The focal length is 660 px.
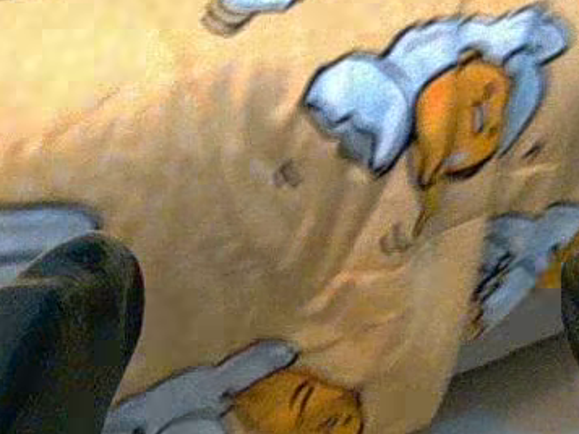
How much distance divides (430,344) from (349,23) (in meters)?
0.305

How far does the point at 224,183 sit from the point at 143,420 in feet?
0.764

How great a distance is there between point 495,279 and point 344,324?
0.201m

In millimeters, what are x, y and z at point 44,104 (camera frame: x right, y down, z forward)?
(-174, -80, 468)

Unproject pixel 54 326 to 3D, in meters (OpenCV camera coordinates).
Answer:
(-0.026, 0.012, 0.072)

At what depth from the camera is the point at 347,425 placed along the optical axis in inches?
25.79

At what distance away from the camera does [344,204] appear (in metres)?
0.563

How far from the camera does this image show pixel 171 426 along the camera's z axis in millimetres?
610

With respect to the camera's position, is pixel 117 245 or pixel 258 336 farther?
pixel 258 336

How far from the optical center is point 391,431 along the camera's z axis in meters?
0.670

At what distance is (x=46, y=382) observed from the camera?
0.069m

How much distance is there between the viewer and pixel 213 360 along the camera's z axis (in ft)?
1.933

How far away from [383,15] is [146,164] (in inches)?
10.00

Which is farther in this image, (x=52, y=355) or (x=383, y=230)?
(x=383, y=230)

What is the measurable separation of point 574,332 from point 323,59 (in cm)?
46.8

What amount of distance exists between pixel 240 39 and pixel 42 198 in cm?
19.6

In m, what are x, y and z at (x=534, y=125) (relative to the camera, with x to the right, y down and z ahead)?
(0.232, -0.087, 0.618)

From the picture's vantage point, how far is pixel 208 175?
0.506 meters

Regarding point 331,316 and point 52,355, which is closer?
point 52,355

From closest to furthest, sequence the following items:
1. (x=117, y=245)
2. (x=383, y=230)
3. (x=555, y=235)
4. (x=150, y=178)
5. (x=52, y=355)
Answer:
(x=52, y=355), (x=117, y=245), (x=150, y=178), (x=383, y=230), (x=555, y=235)

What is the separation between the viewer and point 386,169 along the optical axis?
56.0 centimetres

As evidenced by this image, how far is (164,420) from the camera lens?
1.969 ft

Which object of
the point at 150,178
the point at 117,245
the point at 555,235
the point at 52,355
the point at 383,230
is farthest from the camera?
the point at 555,235
